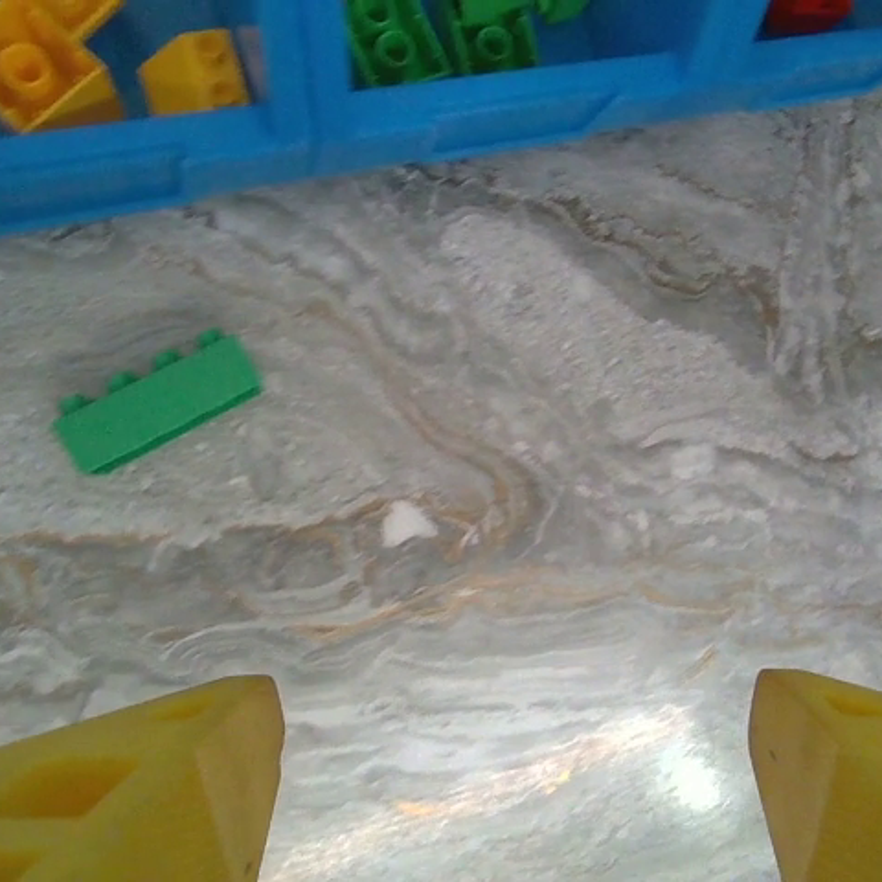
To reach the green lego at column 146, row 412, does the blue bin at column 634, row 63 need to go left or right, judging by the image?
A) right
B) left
B)
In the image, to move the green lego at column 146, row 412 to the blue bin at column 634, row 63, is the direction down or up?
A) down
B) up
B)
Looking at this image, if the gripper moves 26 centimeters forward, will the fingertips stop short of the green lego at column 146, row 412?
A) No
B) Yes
A)
